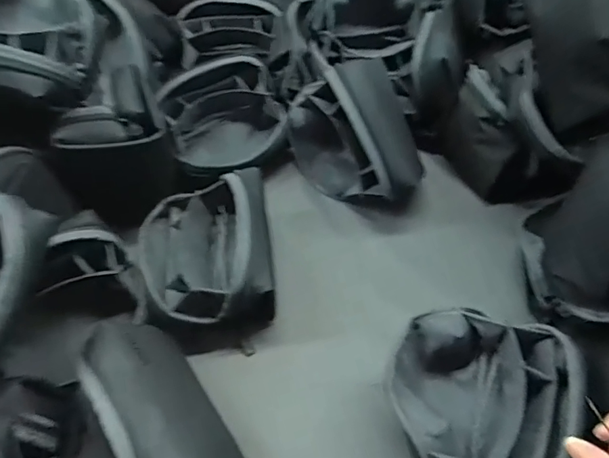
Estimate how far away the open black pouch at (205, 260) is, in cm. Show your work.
Endpoints: (248, 168), (248, 355)
True size ≈ 20.8 cm
Apparent size = 355 - 168 = 187 px
Focal length ≈ 470 px
Distance from the camera = focal length × true size / apparent size = 470 × 20.8 / 187 = 52.3 cm
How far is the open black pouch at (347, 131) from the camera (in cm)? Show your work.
Endpoints: (355, 59), (355, 197)
True size ≈ 17.0 cm
Apparent size = 197 - 59 = 138 px
Distance from the camera = focal length × true size / apparent size = 470 × 17.0 / 138 = 57.9 cm
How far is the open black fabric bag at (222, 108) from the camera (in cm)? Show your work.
Endpoints: (175, 152), (286, 113)
True size ≈ 15.8 cm
Apparent size = √((286 - 175)² + (152 - 113)²) = 118 px
Distance from the camera = focal length × true size / apparent size = 470 × 15.8 / 118 = 62.9 cm
